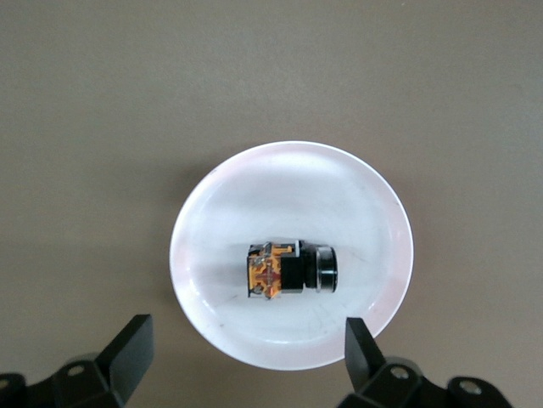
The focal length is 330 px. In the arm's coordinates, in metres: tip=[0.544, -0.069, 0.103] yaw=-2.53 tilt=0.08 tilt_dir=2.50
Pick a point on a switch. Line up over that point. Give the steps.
Switch: at (288, 272)
Spot straight below the gripper: (255, 266)
Offset right in the image: about 0.025 m
Offset up in the image: about -0.004 m
Image right, in the arm's axes = (cos(yaw), sin(yaw)) = (cos(-2.53), sin(-2.53)) = (-0.819, -0.574)
Image up, in the arm's axes = (-sin(yaw), cos(yaw)) = (0.574, -0.819)
Move = offset right * image right + offset up * image up = 0.025 * (-0.819, -0.574) + (-0.004) * (0.574, -0.819) = (-0.023, -0.011) m
Target = tip + move = (0.544, -0.069) + (-0.023, -0.011) = (0.521, -0.080) m
Distance to move = sqrt((-0.023)^2 + (-0.011)^2) = 0.025 m
Lined up before moving (within 0.02 m)? 0.025 >= 0.02, so no
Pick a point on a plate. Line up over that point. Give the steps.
Plate: at (372, 204)
Spot straight below the gripper: (255, 266)
Offset right in the image: about 0.092 m
Offset up in the image: about 0.041 m
Image right, in the arm's axes = (cos(yaw), sin(yaw)) = (cos(-2.53), sin(-2.53)) = (-0.819, -0.574)
Image up, in the arm's axes = (-sin(yaw), cos(yaw)) = (0.574, -0.819)
Move = offset right * image right + offset up * image up = 0.092 * (-0.819, -0.574) + 0.041 * (0.574, -0.819) = (-0.052, -0.086) m
Target = tip + move = (0.544, -0.069) + (-0.052, -0.086) = (0.492, -0.155) m
Distance to move = sqrt((-0.052)^2 + (-0.086)^2) = 0.100 m
Lined up before moving (within 0.02 m)? 0.100 >= 0.02, so no
